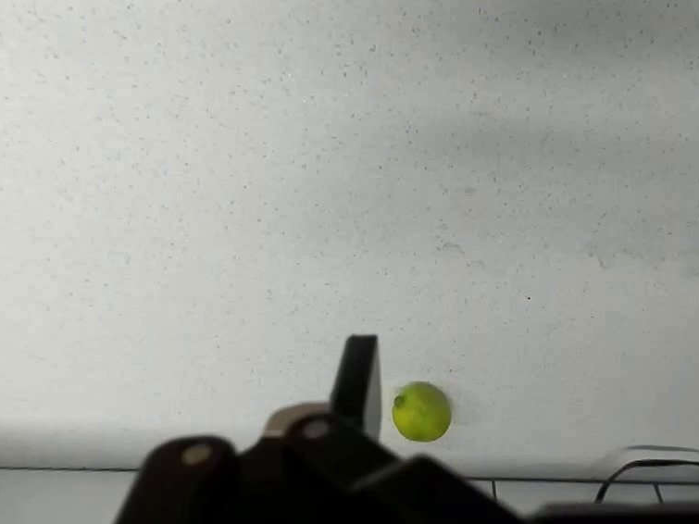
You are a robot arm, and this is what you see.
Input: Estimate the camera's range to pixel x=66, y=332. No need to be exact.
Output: 0.72 metres
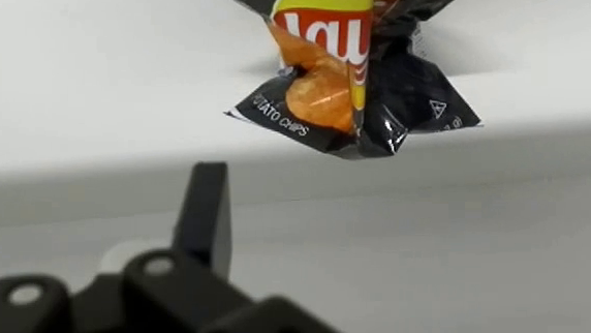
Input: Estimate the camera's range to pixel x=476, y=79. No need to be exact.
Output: 0.42 metres
